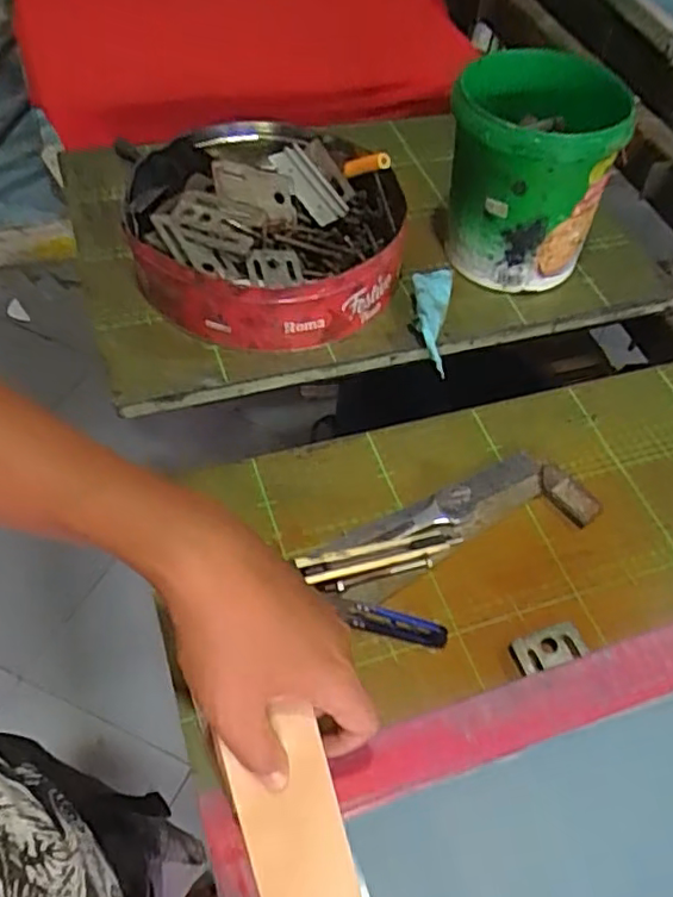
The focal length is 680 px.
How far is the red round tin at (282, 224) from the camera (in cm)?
67.3
